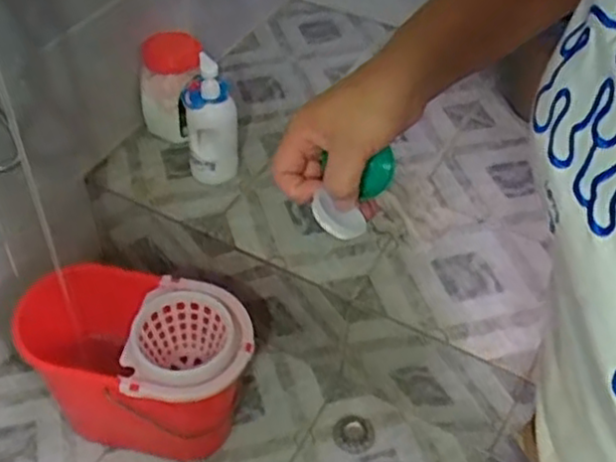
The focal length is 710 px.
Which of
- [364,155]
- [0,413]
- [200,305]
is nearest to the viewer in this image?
[364,155]

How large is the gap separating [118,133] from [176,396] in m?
0.564

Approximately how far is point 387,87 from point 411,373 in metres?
0.847

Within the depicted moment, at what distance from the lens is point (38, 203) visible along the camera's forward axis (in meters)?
1.239

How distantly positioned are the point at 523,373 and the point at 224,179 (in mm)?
603

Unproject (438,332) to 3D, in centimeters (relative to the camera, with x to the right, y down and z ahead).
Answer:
(20.4, 15.9, 114.5)

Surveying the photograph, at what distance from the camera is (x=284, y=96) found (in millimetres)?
1509

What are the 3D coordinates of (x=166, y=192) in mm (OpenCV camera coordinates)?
(-270, -74, 1325)

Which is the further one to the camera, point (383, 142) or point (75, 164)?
point (75, 164)

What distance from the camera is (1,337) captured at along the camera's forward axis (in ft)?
4.265

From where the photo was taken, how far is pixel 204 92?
3.970ft

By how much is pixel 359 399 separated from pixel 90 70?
767 millimetres

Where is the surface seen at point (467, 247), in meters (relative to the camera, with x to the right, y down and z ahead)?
(0.273, 0.028, 1.254)

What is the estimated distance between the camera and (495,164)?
1396mm

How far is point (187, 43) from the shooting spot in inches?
55.39

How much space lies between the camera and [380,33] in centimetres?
164.7

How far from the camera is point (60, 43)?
109.4 cm

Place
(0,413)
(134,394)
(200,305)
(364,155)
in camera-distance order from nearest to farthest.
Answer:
(364,155)
(134,394)
(200,305)
(0,413)

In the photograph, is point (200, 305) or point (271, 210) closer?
point (200, 305)

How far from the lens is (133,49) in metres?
1.274

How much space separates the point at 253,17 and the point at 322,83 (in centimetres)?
22.9

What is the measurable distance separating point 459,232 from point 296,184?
2.734 ft
